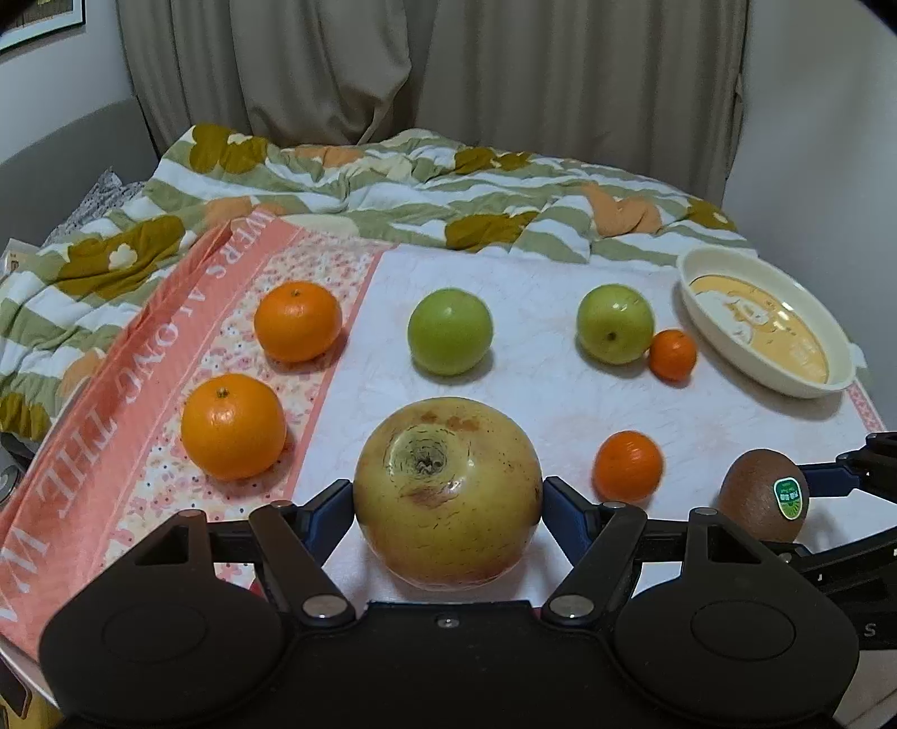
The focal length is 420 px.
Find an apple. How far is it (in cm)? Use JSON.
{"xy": [447, 489], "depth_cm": 12.0}
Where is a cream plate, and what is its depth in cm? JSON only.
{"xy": [761, 320], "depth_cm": 31.4}
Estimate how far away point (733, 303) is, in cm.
32.9
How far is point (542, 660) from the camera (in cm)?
5.0
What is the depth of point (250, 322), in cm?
30.0
